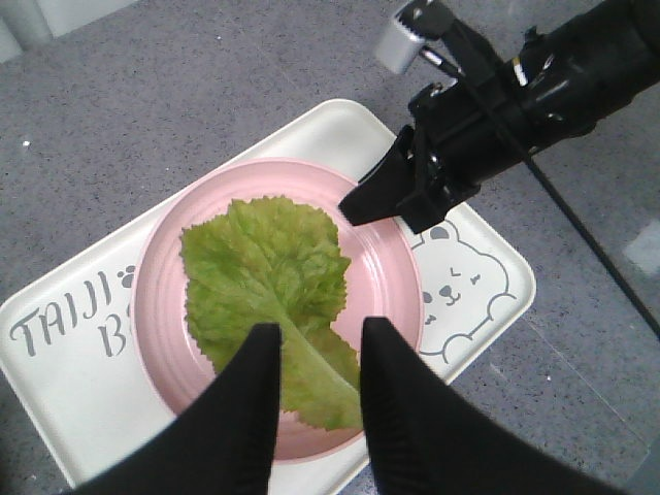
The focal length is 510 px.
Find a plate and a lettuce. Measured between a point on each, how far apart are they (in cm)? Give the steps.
Plate: at (382, 273), depth: about 40.7 cm
Lettuce: at (264, 262), depth: about 32.9 cm
Gap in the image plane: about 8.7 cm
Depth gap = 40.7 - 32.9 = 7.8 cm
Total distance = sqrt(gap in the image plane^2 + depth gap^2) = sqrt(8.7^2 + 7.8^2) = 11.7 cm
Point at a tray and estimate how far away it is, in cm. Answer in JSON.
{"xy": [69, 360], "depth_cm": 37.5}
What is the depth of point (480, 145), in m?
0.300
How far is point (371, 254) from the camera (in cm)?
41.1
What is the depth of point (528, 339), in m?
0.413
